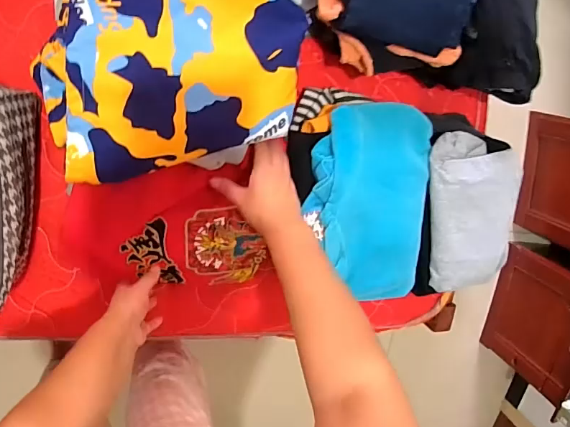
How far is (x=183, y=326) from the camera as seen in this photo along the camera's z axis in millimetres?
702

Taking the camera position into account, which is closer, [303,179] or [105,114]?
[105,114]

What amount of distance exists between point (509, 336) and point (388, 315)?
0.80 meters

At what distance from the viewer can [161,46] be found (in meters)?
0.45

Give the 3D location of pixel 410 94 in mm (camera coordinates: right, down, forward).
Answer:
(223, -211, 734)

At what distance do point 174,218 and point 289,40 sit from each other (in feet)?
0.94

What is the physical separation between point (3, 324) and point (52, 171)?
0.29 m

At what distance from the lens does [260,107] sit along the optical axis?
52.1 centimetres

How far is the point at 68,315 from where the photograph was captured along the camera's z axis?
660 mm

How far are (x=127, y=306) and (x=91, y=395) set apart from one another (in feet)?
0.46

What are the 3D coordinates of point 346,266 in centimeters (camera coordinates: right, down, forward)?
(8.8, 7.3, 62.1)

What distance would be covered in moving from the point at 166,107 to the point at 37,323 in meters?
0.45

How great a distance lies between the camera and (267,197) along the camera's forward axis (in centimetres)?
54.2

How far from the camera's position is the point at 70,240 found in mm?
568

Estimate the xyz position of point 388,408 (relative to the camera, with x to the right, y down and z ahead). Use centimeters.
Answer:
(9.3, 16.0, 34.1)

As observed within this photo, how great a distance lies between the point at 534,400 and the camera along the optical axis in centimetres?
152.1

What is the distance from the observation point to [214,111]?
19.66 inches

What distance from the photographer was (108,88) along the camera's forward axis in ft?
1.43

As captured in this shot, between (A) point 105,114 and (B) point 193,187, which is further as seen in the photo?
(B) point 193,187

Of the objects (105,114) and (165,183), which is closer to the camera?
(105,114)

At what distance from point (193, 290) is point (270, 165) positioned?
10.31 inches
